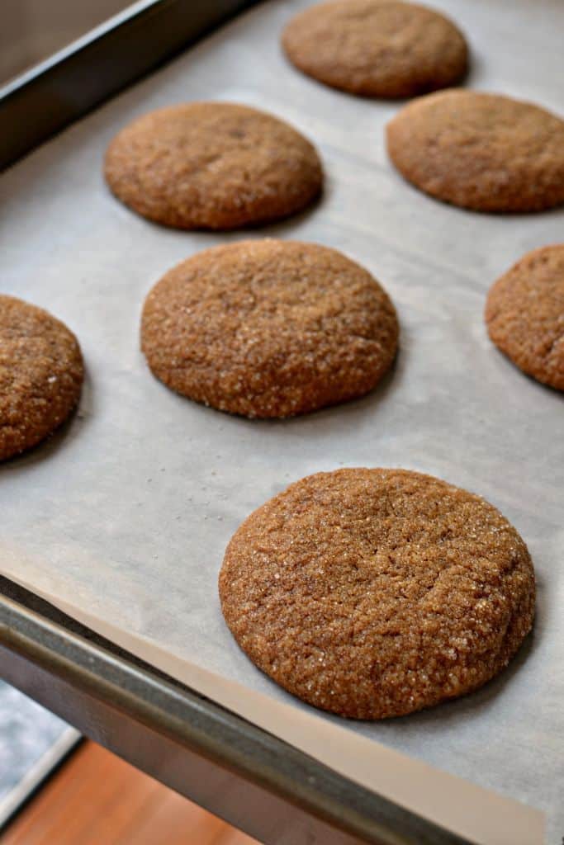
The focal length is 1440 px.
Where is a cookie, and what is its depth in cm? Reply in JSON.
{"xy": [376, 591], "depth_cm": 33.2}
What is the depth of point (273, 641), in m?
0.325
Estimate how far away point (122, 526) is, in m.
0.357
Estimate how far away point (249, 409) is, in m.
0.385
